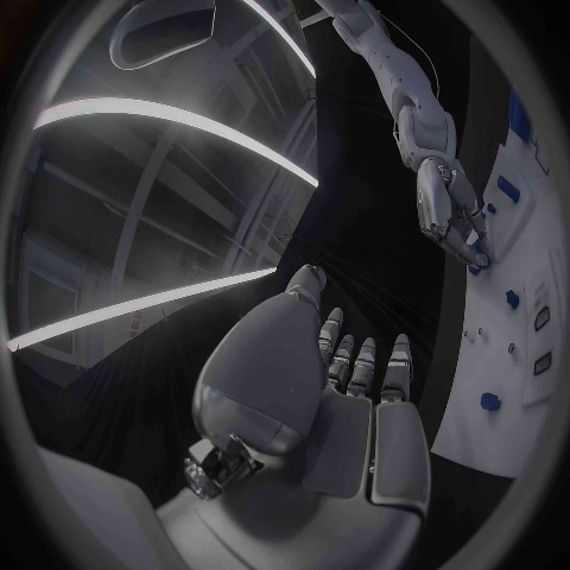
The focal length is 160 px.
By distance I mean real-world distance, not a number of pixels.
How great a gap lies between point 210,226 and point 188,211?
0.39 meters

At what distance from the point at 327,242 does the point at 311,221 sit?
0.27 metres

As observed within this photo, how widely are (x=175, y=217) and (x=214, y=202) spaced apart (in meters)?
0.59

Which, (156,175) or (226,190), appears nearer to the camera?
(156,175)

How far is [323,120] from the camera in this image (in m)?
1.18

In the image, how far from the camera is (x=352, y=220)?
1.26 m

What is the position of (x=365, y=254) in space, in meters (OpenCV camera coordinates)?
(0.615, -0.202, 1.168)

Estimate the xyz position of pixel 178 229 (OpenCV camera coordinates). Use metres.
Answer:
(-1.506, -0.639, 1.911)

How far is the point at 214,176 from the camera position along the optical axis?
2027mm

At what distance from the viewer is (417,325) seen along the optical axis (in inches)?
32.80

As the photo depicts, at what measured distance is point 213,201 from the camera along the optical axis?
2068 millimetres

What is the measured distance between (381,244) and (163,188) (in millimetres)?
2442

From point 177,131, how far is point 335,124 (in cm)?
177.4

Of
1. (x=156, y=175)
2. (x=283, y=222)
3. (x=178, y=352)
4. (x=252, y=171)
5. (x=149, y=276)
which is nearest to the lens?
(x=178, y=352)

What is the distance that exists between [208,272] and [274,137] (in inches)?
84.59

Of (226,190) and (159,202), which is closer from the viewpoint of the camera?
(159,202)

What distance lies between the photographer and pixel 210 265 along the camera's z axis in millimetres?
2447

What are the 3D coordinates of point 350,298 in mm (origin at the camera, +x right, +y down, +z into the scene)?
(451, 66, 1081)

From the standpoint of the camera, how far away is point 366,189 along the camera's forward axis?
1.14 m

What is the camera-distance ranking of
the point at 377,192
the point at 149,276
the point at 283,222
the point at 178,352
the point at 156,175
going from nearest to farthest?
the point at 178,352, the point at 377,192, the point at 156,175, the point at 149,276, the point at 283,222

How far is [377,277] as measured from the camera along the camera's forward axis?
42.94 inches

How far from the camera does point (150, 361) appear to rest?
60.8 cm

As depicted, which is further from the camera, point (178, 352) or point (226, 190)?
point (226, 190)
